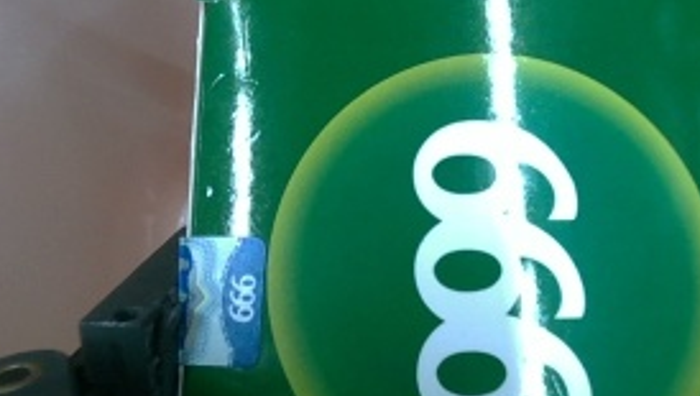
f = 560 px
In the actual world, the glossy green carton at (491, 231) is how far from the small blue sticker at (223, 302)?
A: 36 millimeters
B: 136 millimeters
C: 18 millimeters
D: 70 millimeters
A
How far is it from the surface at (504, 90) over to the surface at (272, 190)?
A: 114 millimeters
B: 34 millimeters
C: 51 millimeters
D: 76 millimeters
B
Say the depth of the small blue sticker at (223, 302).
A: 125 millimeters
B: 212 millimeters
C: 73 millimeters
C
